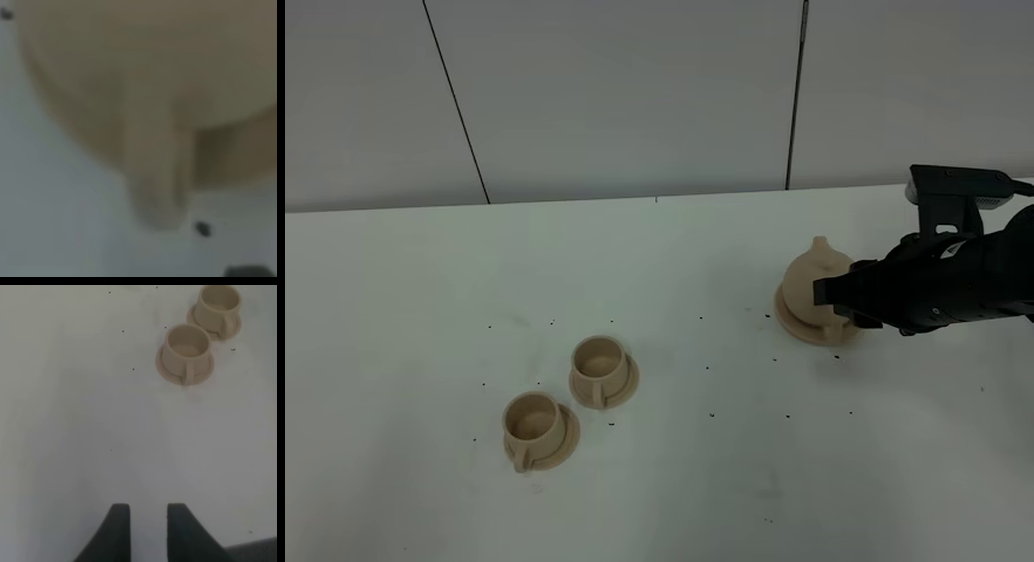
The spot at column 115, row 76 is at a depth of 21.1 centimetres.
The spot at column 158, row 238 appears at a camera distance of 25.0 centimetres.
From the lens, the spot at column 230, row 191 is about 24.6 centimetres away.
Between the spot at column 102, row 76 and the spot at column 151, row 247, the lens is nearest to the spot at column 102, row 76.
